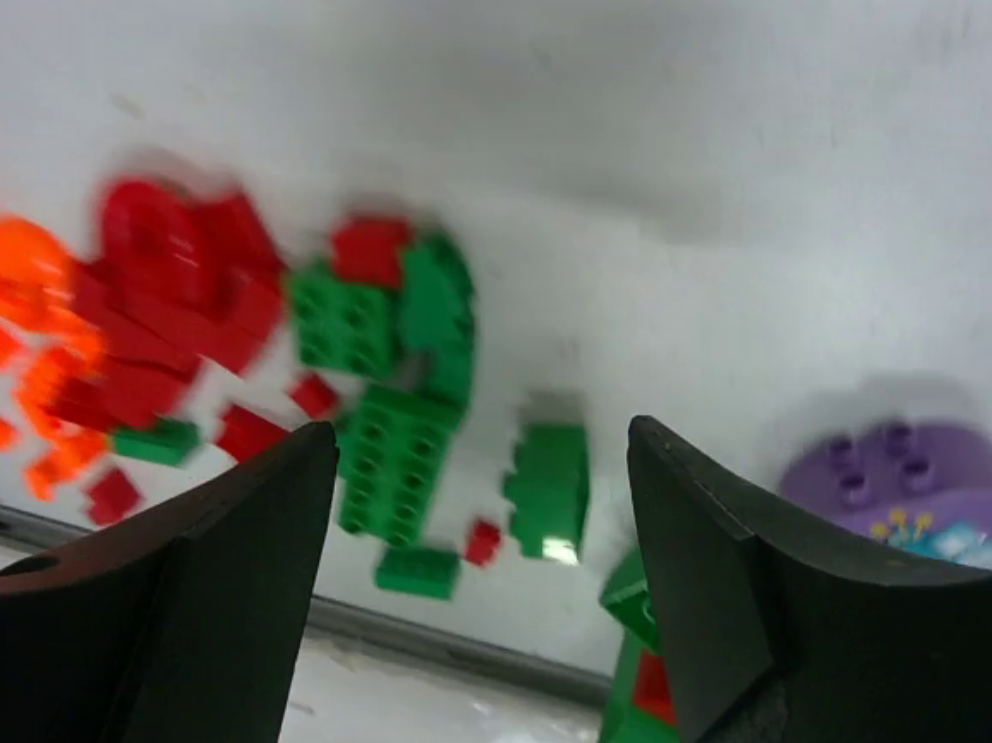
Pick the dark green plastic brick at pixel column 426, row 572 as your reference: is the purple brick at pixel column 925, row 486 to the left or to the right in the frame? Right.
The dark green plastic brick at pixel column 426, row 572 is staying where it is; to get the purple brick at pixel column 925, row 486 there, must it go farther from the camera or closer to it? Farther.
